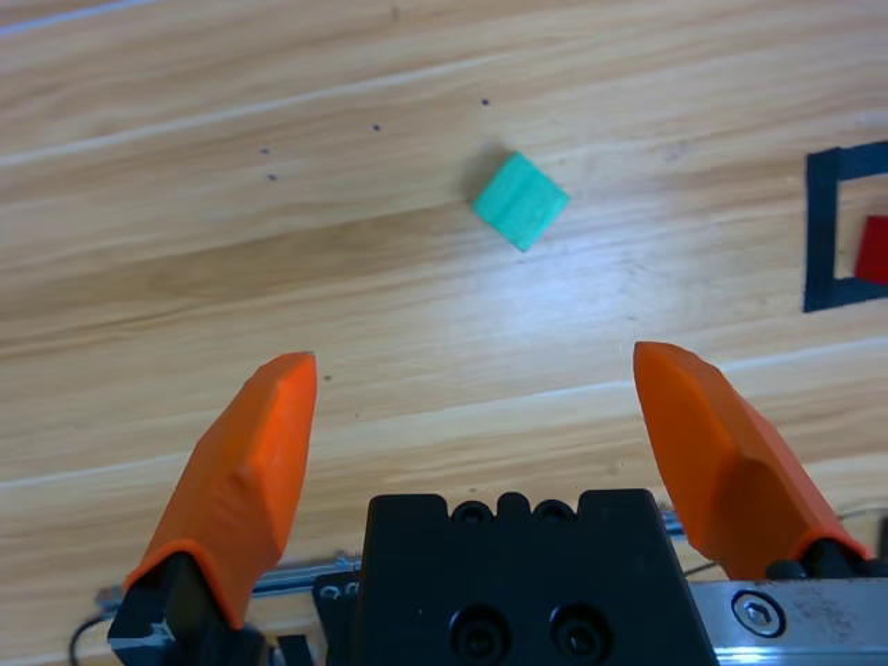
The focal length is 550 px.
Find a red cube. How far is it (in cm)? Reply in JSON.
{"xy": [874, 250], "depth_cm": 34.0}
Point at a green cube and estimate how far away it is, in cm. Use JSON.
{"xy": [519, 200], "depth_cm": 30.2}
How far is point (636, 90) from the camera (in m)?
0.32
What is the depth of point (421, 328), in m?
0.37
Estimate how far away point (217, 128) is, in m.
0.33
